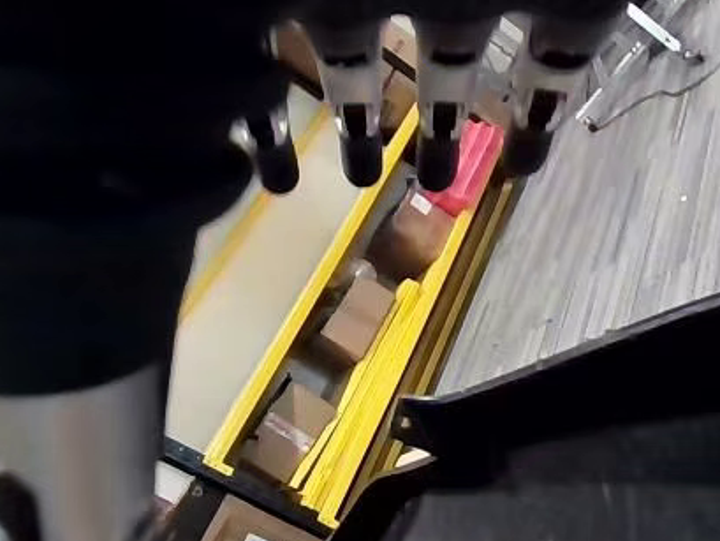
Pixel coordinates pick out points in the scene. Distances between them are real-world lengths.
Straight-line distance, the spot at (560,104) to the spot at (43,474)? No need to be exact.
13 cm.
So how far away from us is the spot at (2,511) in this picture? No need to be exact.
8 cm.
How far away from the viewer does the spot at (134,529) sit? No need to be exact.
10 cm.
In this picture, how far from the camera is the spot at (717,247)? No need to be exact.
106 cm.
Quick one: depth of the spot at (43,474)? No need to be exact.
8 cm.
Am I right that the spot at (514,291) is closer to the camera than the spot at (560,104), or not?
No.
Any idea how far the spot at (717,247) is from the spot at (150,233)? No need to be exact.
123 cm.
